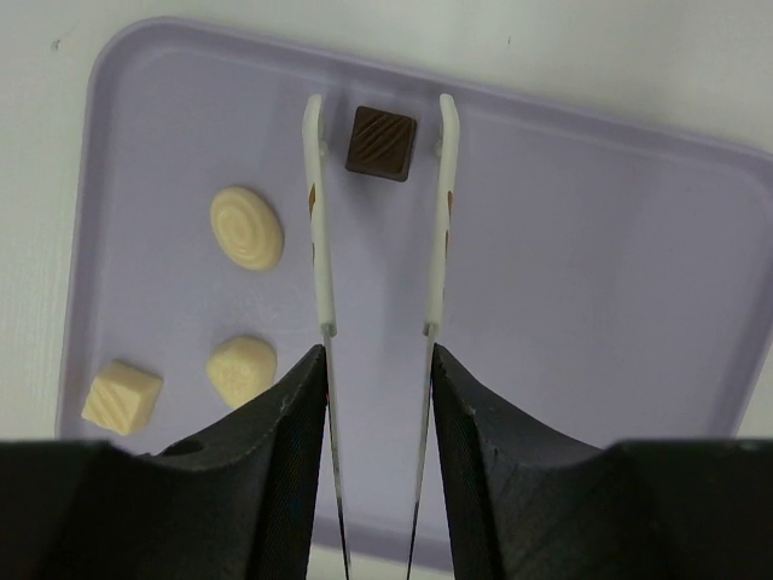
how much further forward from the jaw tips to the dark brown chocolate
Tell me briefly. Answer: Around 3.5 in forward.
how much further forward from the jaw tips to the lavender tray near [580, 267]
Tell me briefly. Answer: Around 2.5 in forward.
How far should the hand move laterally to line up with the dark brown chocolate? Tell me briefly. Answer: Estimate: 0.1 in to the right.
